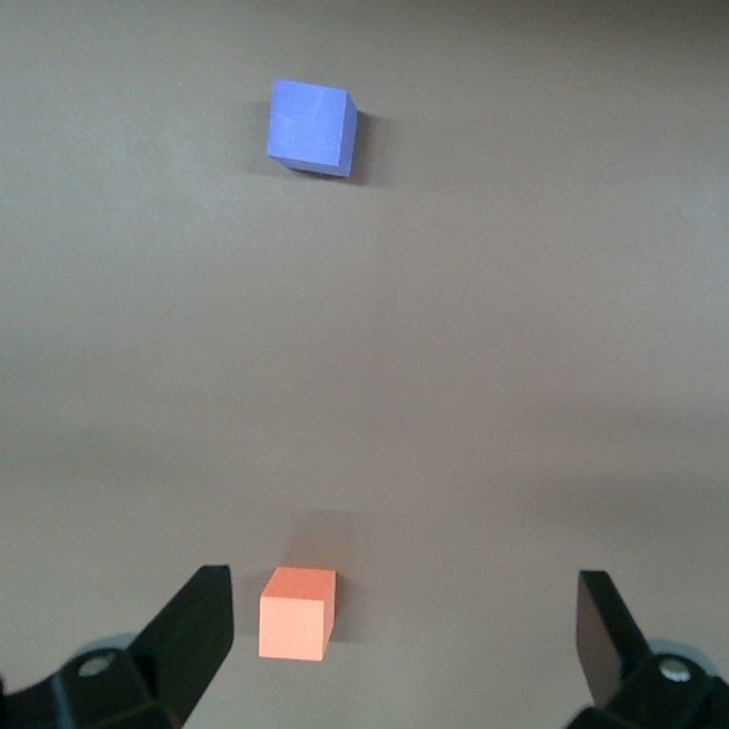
Operator: Treating the picture as a map oriented with north at the top, which is further south: the blue block seen at (312, 117) or the orange block seen at (298, 596)? Answer in JSON.
Robot: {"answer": "the orange block"}
Operator: If a printer prints this photo starting from its top edge, which of the blue block seen at (312, 117) or the orange block seen at (298, 596) gets printed first? Answer in JSON.
Robot: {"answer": "the blue block"}
Operator: If I rotate the picture 270 degrees clockwise, is the gripper below or above the orange block seen at (298, 596)? Answer in JSON.
Robot: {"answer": "above"}
